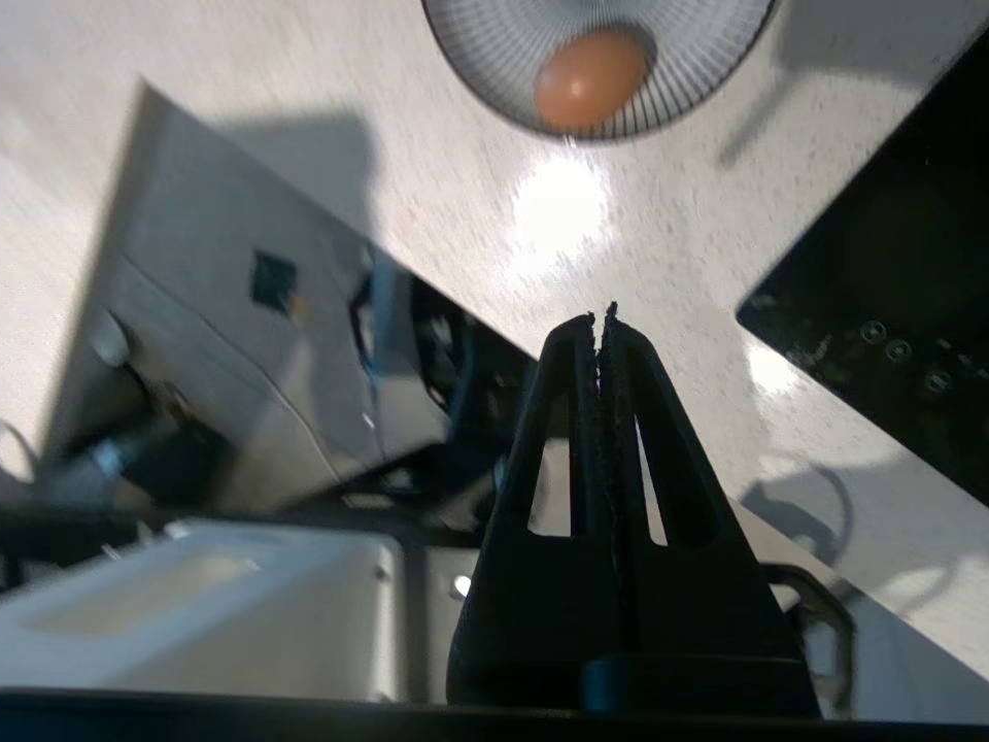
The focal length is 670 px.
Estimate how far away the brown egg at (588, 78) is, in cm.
36.6
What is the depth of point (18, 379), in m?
0.579
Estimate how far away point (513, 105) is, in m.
0.384
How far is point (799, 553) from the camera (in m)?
0.458
